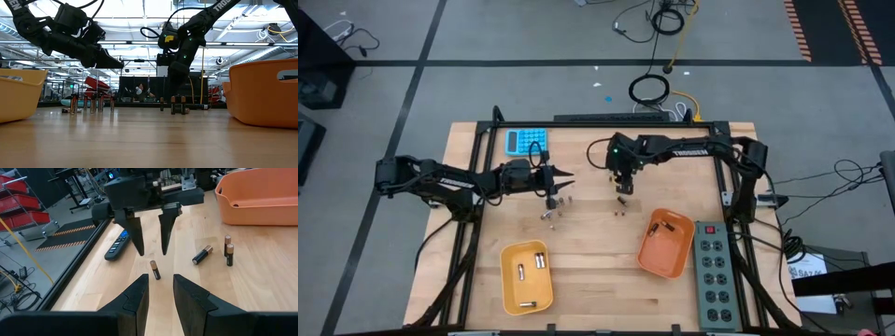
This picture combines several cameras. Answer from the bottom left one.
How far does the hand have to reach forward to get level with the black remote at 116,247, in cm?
around 26.9 centimeters

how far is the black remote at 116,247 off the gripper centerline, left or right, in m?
0.096 meters to the left

